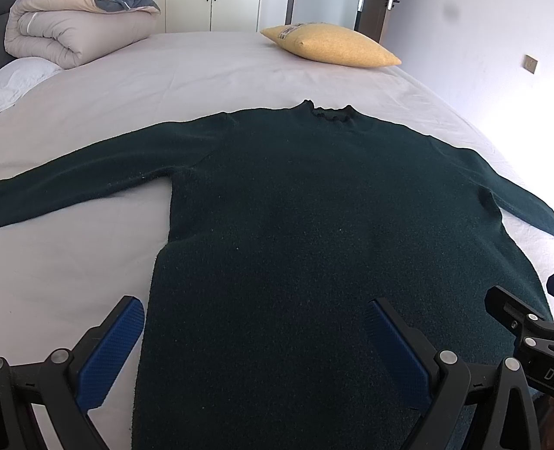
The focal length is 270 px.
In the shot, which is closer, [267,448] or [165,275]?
[267,448]

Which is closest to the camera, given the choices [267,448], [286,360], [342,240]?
[267,448]

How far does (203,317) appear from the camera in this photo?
0.233 m

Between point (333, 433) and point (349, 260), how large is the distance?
7.42 inches

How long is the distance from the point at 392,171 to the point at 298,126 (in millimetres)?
202

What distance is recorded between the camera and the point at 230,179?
14.55 inches

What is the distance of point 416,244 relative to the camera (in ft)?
1.065

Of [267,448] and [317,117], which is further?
[317,117]

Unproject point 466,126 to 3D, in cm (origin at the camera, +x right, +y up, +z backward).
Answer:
(70.6, 35.8, -74.8)

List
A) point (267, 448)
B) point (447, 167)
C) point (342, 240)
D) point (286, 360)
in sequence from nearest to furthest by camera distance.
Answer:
point (267, 448), point (286, 360), point (342, 240), point (447, 167)

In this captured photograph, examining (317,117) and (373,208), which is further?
(317,117)

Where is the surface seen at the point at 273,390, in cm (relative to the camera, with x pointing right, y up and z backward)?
(0.0, -14.0, -19.4)

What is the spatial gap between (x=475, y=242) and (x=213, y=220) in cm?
40.5

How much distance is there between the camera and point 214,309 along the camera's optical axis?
24.0cm

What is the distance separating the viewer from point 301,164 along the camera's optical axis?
41.4cm

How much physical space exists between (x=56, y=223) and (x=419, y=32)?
2882mm

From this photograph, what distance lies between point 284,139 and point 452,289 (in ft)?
1.195

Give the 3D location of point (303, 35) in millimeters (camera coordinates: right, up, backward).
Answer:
(122, 762, -874)

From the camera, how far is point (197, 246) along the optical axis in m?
0.289

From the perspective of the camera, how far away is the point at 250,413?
17.7 centimetres

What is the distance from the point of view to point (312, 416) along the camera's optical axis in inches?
7.07

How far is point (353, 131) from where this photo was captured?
0.532m

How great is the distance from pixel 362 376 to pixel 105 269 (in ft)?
1.027
